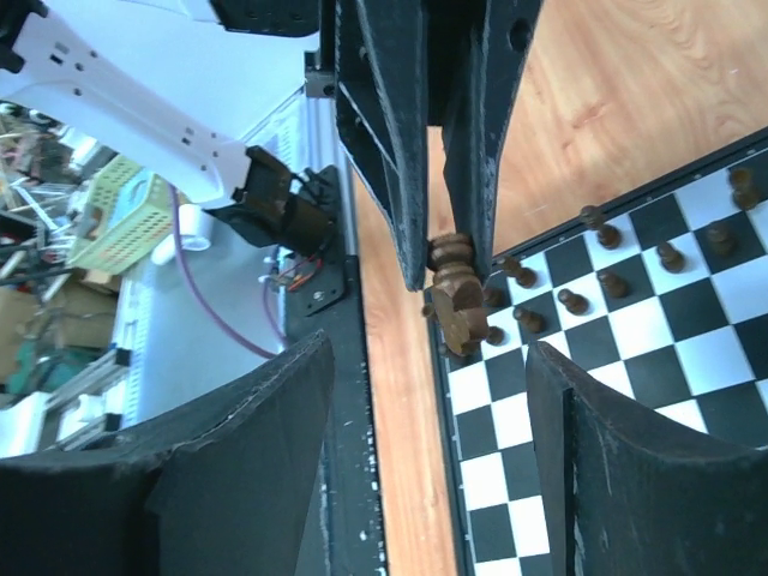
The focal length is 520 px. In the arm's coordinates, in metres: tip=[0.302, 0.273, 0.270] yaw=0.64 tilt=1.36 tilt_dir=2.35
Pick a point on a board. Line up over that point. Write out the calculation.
Board: at (766, 342)
Going straight down, the gripper lands at: (459, 361)
Error right in the picture ~ 0.080 m
Error up in the picture ~ 0.050 m
Picture right, in the arm's axes = (cos(yaw), sin(yaw)) = (cos(0.64), sin(0.64)) = (0.802, 0.597)
Picture up, in the arm's axes = (-sin(yaw), cos(yaw)) = (-0.597, 0.802)
Move = error right * picture right + error up * picture up = 0.080 * (0.802, 0.597) + 0.050 * (-0.597, 0.802) = (0.034, 0.088) m
New position = tip + move = (0.302, 0.273) + (0.034, 0.088) = (0.336, 0.361) m
Distance to move = sqrt(0.034**2 + 0.088**2) = 0.094 m
Lined up before moving (within 0.02 m)? 0.094 >= 0.02, so no
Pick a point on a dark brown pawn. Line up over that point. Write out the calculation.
Dark brown pawn: at (575, 303)
Going straight down, the gripper lands at: (459, 361)
Error right in the picture ~ -0.030 m (measured parallel to the ground, though from here the point appears right of the landing spot)
Error up in the picture ~ 0.098 m
Picture right, in the arm's axes = (cos(yaw), sin(yaw)) = (cos(0.64), sin(0.64)) = (0.802, 0.597)
Picture up, in the arm's axes = (-sin(yaw), cos(yaw)) = (-0.597, 0.802)
Move = error right * picture right + error up * picture up = -0.030 * (0.802, 0.597) + 0.098 * (-0.597, 0.802) = (-0.083, 0.061) m
New position = tip + move = (0.302, 0.273) + (-0.083, 0.061) = (0.219, 0.334) m
Distance to move = sqrt((-0.083)**2 + 0.061**2) = 0.103 m
Lined up before moving (within 0.02 m)? 0.103 >= 0.02, so no
